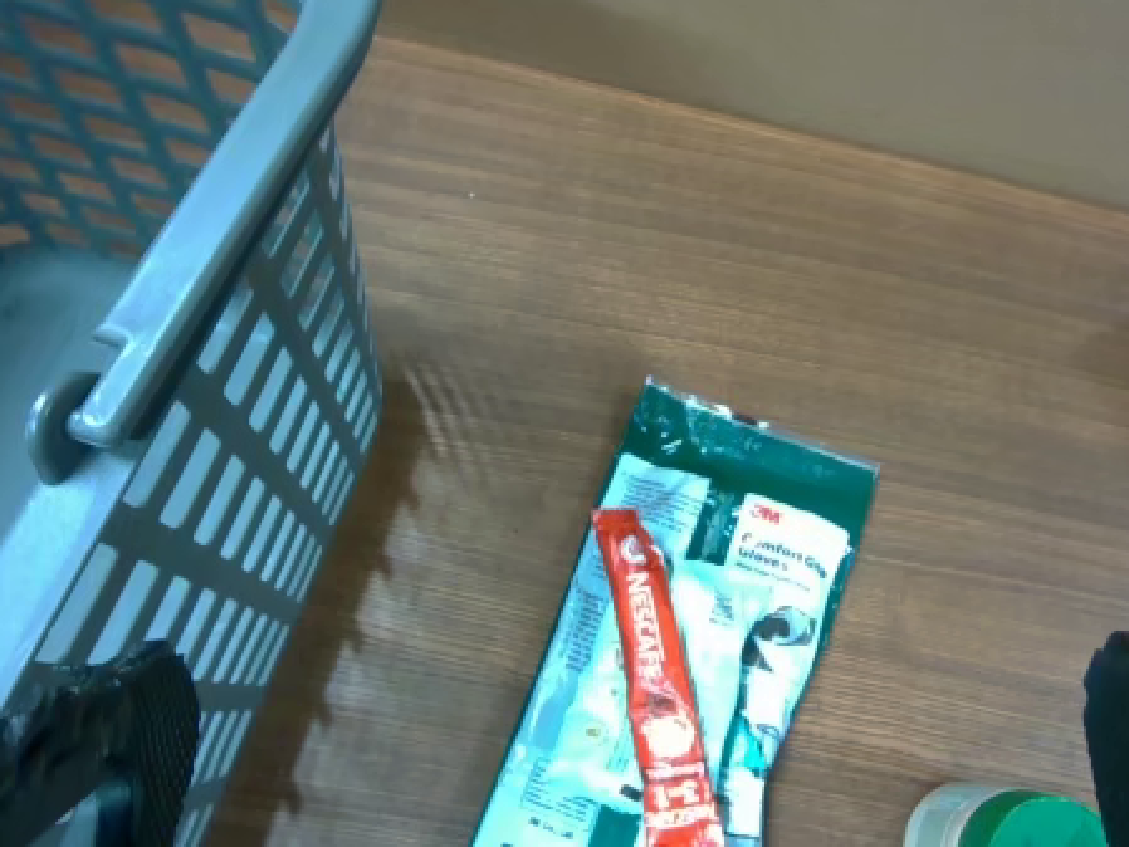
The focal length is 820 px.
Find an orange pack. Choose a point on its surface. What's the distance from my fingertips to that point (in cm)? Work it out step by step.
Where the fingertips would meet: pixel (653, 685), depth ≈ 9.5 cm
Orange pack: pixel (677, 795), depth ≈ 34.6 cm
Ahead = object depth − fingertip depth = 34.6 − 9.5 = 25.1 cm
Right of the fingertips ≈ 0.8 cm
Down from the fingertips ≈ 13.6 cm
Distance = √(ahead² + right² + down²) = √(25.1² + 0.8² + 13.6²) = 28.6 cm
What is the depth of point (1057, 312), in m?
0.52
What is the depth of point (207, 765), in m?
0.09
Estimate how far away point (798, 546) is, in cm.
42.5
